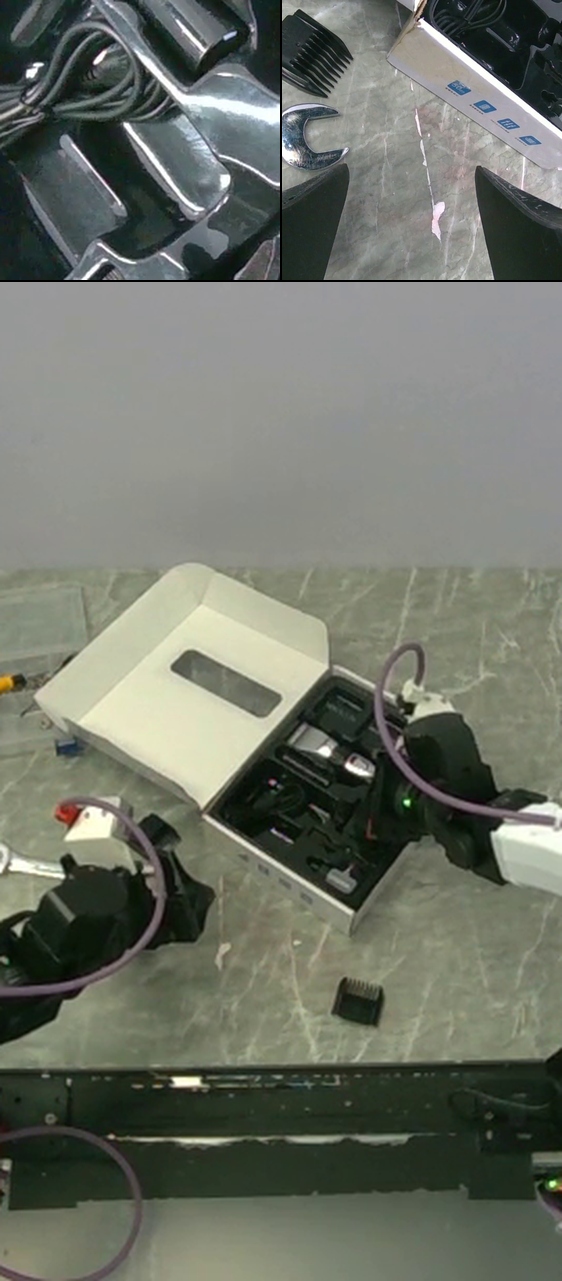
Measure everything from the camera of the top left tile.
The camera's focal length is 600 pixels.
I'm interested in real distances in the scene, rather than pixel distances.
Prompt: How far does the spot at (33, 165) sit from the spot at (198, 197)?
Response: 7.5 cm

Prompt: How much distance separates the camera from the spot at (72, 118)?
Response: 22.0 cm

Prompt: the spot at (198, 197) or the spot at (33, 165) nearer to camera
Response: the spot at (198, 197)

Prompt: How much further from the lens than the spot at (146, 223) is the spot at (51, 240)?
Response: 3.8 cm

